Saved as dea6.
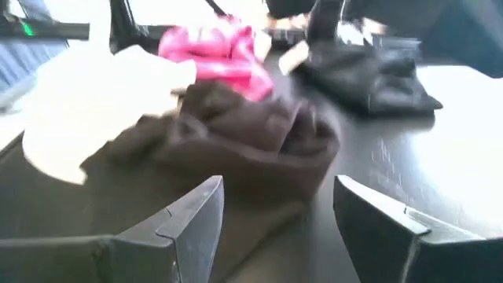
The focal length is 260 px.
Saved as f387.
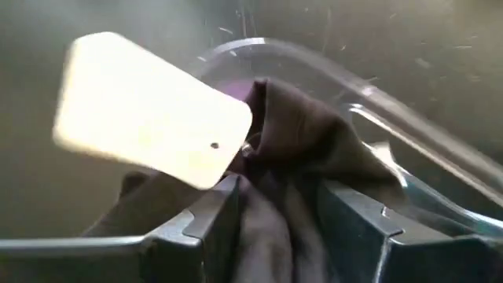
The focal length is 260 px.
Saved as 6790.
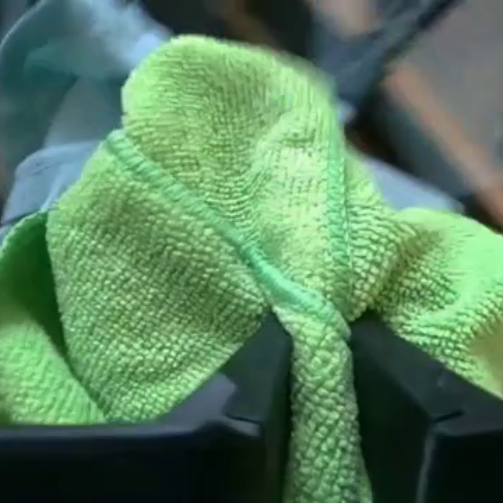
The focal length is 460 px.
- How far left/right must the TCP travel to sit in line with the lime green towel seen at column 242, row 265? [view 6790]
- left 18 mm
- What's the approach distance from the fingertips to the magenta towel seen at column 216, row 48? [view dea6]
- around 282 mm
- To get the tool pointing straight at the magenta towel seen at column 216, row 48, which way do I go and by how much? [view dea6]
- left 64 mm, up 53 mm
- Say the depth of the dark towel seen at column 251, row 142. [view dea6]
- around 210 mm
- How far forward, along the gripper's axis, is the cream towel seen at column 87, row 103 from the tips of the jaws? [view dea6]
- around 172 mm
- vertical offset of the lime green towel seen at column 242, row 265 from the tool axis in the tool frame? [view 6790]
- up 18 mm
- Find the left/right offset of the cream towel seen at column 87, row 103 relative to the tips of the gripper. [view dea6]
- left 189 mm
